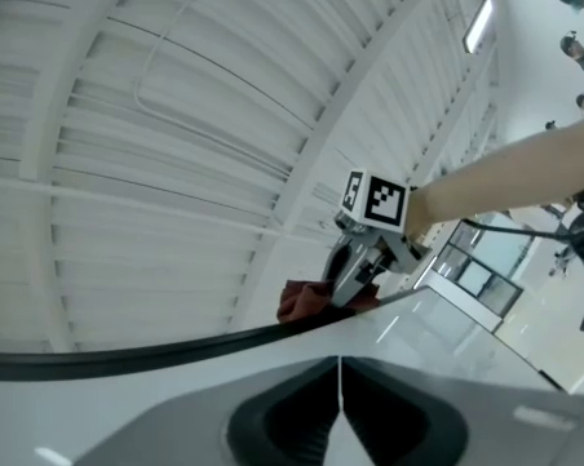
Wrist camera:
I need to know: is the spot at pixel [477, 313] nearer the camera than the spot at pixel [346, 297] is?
No.
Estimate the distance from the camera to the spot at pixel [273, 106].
1.14 m.
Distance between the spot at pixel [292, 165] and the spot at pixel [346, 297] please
1.31 m.
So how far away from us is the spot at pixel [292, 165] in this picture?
1.40 m.
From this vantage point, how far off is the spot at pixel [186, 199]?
1.15 m.
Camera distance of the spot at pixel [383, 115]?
1.50 m.
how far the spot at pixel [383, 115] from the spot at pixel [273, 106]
0.99 m.
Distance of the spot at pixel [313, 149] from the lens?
1.28 m.
